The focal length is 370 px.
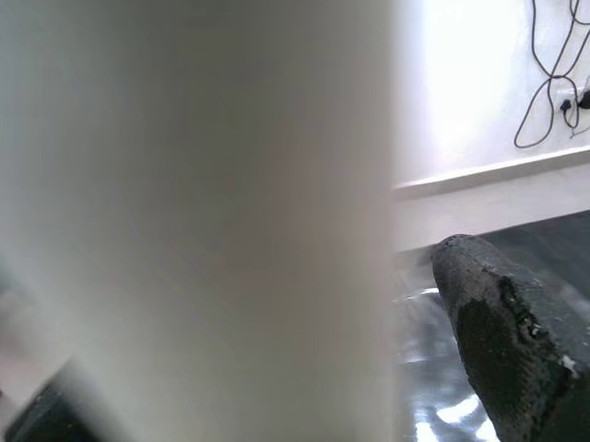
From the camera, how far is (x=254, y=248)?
2.81 inches

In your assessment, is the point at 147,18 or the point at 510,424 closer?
the point at 510,424

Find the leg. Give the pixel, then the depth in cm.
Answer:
(194, 213), 7.2 cm

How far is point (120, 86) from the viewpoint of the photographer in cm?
9.1

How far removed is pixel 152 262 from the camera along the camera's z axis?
0.070 m

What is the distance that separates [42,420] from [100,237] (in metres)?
0.032

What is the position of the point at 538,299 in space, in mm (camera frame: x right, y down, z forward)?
(40, 14, 63)

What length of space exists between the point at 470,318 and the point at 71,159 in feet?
0.317

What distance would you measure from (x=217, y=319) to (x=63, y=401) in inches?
1.06

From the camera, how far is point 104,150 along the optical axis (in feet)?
0.298

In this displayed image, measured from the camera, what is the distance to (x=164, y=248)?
0.071 meters

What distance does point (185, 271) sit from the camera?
70mm

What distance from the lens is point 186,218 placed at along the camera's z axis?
72mm

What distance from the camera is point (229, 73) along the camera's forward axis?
0.093 meters

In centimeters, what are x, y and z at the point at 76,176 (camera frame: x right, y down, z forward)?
(-5.4, -0.9, 9.0)
